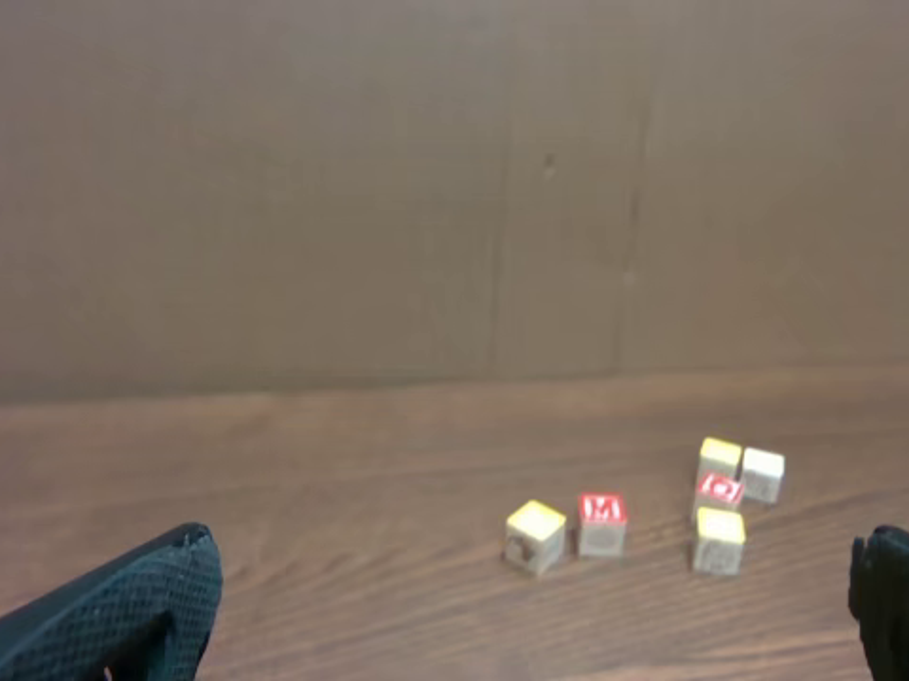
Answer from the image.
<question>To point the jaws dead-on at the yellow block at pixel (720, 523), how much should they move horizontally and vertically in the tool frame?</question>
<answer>Right by 131 mm, down by 227 mm.</answer>
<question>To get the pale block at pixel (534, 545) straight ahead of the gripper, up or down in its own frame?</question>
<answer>Down.</answer>
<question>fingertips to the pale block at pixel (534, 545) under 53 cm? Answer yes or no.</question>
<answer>Yes.</answer>
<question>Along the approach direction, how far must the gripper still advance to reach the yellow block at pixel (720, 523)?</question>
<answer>256 mm.</answer>
